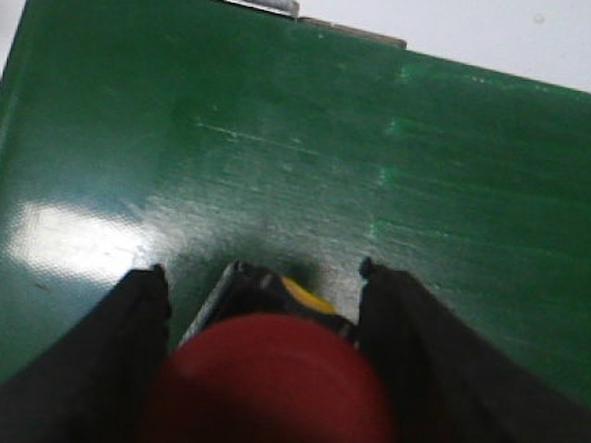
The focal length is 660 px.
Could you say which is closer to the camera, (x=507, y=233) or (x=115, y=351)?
(x=115, y=351)

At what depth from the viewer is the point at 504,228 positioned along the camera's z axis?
18.8 cm

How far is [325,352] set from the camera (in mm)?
108

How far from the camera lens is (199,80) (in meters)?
0.184

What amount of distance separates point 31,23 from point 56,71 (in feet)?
0.054

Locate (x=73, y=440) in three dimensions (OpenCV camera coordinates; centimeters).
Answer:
(-2.6, 2.5, 7.9)

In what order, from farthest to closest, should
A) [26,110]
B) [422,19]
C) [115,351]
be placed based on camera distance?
[422,19] → [26,110] → [115,351]

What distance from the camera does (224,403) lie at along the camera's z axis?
0.343 ft

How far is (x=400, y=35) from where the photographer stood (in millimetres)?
262

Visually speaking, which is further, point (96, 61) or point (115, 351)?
point (96, 61)

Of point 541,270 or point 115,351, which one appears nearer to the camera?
point 115,351

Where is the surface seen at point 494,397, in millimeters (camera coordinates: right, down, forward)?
(23, 21, 82)

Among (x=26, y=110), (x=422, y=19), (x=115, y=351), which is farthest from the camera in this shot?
(x=422, y=19)

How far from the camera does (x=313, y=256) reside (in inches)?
7.18

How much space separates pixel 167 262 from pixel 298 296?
53mm

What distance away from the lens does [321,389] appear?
0.105 meters

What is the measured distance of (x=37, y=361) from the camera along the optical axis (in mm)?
89

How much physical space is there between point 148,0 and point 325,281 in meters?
0.093

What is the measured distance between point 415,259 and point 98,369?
0.114 metres

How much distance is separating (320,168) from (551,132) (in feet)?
0.217

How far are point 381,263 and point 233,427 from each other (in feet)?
0.292

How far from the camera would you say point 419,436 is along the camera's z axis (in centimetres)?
10.1

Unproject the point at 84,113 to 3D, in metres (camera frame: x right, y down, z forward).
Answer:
(-0.058, -0.030, 0.180)
